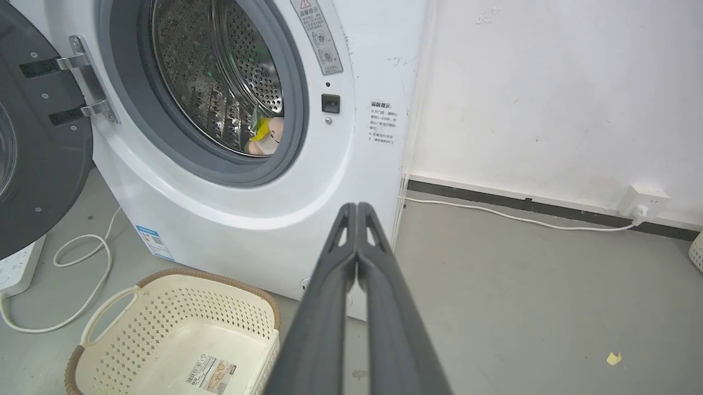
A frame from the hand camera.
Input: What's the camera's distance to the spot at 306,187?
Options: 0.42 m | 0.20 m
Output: 0.42 m
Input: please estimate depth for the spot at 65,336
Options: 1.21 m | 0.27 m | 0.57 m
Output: 0.57 m
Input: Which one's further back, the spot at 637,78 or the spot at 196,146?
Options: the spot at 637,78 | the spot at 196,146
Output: the spot at 637,78
